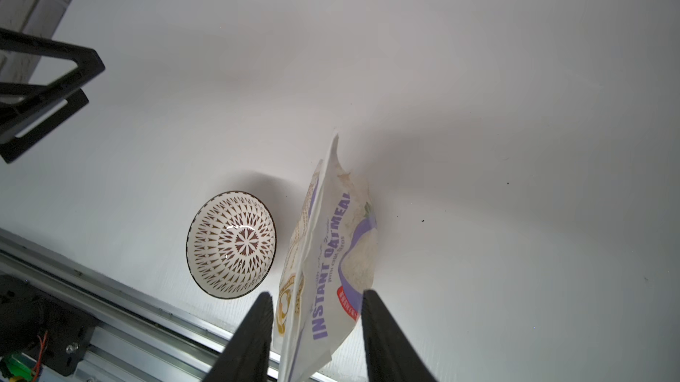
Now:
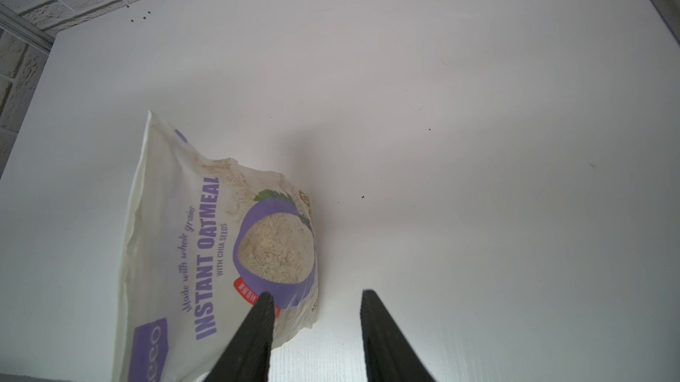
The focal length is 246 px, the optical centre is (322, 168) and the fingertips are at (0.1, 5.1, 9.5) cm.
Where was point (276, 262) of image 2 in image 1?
[360, 272]
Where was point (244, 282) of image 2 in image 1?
[343, 290]
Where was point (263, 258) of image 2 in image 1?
[354, 268]
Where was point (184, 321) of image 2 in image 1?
[308, 322]
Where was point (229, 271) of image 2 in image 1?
[335, 278]
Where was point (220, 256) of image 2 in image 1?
[332, 264]
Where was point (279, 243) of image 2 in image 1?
[367, 256]
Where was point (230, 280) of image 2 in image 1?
[335, 287]
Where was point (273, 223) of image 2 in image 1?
[368, 239]
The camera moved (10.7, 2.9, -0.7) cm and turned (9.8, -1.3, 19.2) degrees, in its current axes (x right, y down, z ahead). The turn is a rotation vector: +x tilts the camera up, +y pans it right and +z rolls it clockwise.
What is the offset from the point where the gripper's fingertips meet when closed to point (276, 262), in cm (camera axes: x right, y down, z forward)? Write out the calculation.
In image 1: (360, 272)
Lens distortion: small
Without the rotation = (360, 272) rotated by (-9.8, 1.3, -19.2) degrees = (412, 304)
Parallax in x = 412 - 276 = 136 px
Pixels from centre = 412 - 322 = 90 px
Depth = (focal length * move right - pixels from centre * move ahead) / parallax = (246 * 10.7 - 90 * (-0.7)) / 136 = (2632.2 - (-63)) / 136 = 2695.2 / 136 = 19.8 cm
Right of the camera ≈ -3.7 cm
Down from the camera ≈ 7.0 cm
Offset = (right, down, depth) - fingertips = (-3.7, 7.0, 19.8) - (0.1, 5.1, 9.5) = (-3.8, 1.9, 10.3) cm
Is that point where the fingertips would close? no
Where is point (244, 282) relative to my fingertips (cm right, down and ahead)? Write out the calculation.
In image 1: (343, 290)
Lens distortion: small
Without the rotation = (343, 290) rotated by (-9.8, 1.3, -19.2) degrees = (402, 331)
Parallax in x = 402 - 244 = 158 px
Pixels from centre = 402 - 322 = 80 px
Depth = (focal length * move right - pixels from centre * move ahead) / parallax = (246 * 10.7 - 80 * (-0.7)) / 158 = (2632.2 - (-56)) / 158 = 2688.2 / 158 = 17.0 cm
Right of the camera ≈ -5.4 cm
Down from the camera ≈ 7.3 cm
Offset = (right, down, depth) - fingertips = (-5.4, 7.3, 17.0) - (0.1, 5.1, 9.5) = (-5.5, 2.2, 7.5) cm
Is that point where the fingertips would close? no
